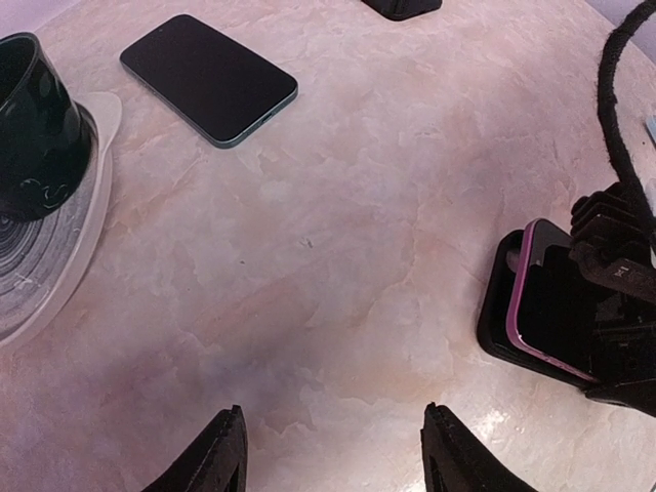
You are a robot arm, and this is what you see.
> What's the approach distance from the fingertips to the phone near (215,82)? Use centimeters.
18.7cm
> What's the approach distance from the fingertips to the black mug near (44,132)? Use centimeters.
9.1cm
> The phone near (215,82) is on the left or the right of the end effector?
left
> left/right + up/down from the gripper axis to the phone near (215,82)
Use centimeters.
7.8cm to the left and 9.0cm up
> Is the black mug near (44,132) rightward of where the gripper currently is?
no
